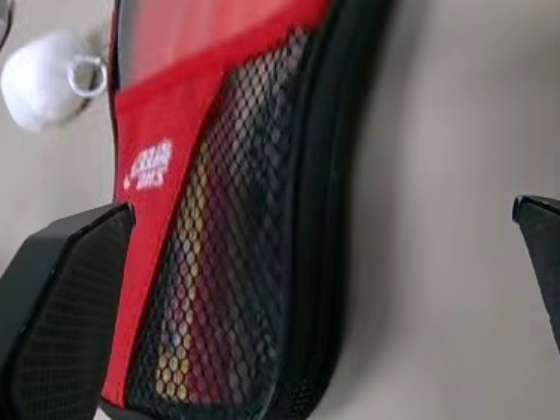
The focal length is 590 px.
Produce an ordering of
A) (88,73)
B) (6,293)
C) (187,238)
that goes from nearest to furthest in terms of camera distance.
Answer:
(6,293)
(187,238)
(88,73)

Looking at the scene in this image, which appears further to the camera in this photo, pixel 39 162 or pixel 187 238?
pixel 39 162

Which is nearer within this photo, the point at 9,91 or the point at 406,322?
the point at 406,322

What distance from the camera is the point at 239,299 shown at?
0.156 metres

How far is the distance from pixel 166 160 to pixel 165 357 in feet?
0.209

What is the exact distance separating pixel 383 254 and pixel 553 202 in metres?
0.057

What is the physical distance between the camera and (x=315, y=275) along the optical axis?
0.145m

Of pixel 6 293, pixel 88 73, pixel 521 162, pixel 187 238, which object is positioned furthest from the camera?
pixel 88 73

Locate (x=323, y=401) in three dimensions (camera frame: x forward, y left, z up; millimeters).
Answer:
(153, -11, -49)

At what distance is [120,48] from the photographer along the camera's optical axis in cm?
27.8

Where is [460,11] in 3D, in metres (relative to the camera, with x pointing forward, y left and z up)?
(0.147, -0.046, 0.051)

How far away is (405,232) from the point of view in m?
0.145

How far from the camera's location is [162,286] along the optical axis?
18.2cm

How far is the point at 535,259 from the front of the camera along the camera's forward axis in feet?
0.328

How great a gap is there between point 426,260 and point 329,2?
0.072 m

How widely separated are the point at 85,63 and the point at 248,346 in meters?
0.226

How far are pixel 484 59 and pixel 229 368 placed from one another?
100 millimetres

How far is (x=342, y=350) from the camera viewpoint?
0.151 m

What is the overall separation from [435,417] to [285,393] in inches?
1.33

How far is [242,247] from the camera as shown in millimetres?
160

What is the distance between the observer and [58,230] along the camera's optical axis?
8.0 centimetres

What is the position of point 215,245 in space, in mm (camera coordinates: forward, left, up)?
(168, 18, -10)
